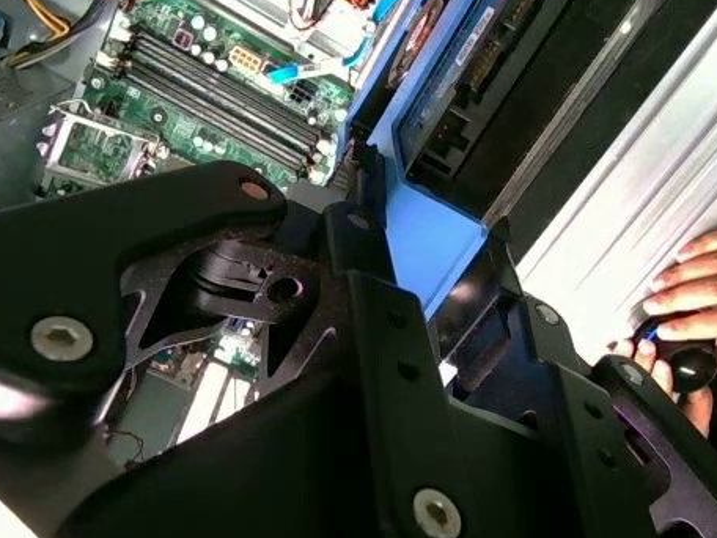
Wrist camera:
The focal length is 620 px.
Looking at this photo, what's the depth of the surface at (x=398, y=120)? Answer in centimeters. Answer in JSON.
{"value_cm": 17.0}
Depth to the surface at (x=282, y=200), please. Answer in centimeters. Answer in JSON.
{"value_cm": 11.0}
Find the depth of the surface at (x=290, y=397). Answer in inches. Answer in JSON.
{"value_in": 3.2}
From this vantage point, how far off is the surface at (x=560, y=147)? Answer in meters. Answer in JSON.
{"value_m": 0.257}
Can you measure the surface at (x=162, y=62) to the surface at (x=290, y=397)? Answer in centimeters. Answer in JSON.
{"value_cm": 36.8}
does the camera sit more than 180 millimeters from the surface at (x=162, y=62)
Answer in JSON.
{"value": true}
